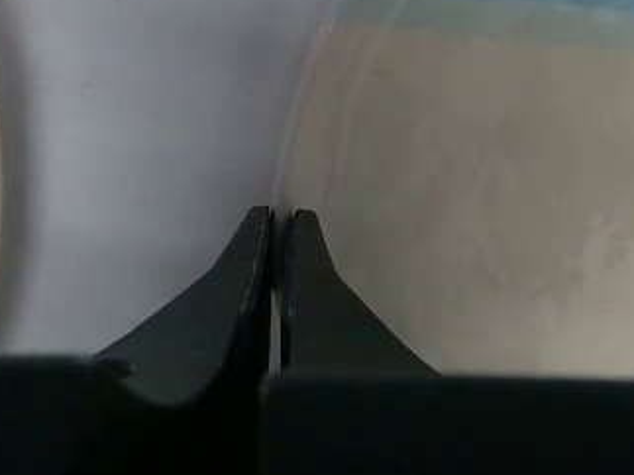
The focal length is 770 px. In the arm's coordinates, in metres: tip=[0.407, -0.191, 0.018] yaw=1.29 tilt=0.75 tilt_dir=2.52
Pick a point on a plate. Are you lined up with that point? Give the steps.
Plate: at (619, 122)
Going straight down, the gripper lands at: (274, 215)
Offset right in the picture: about 0.078 m
Offset up in the picture: about 0.016 m
Picture right, in the arm's axes = (cos(yaw), sin(yaw)) = (cos(1.29), sin(1.29)) = (0.277, 0.961)
Picture up, in the arm's axes = (-sin(yaw), cos(yaw)) = (-0.961, 0.277)
Move = offset right * picture right + offset up * picture up = 0.078 * (0.277, 0.961) + 0.016 * (-0.961, 0.277) = (0.006, 0.079) m
Target = tip + move = (0.407, -0.191) + (0.006, 0.079) = (0.413, -0.112) m
Distance to move = sqrt(0.006^2 + 0.079^2) = 0.079 m
Lined up (within 0.02 m)? 0.079 >= 0.02, so no
